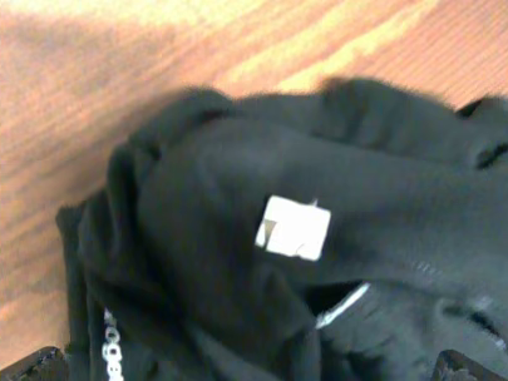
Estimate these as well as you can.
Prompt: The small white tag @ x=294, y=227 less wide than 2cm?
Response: No.

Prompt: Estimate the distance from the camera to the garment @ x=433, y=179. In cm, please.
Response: Around 18.7cm.

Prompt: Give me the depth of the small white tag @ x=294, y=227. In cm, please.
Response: Around 19.0cm.

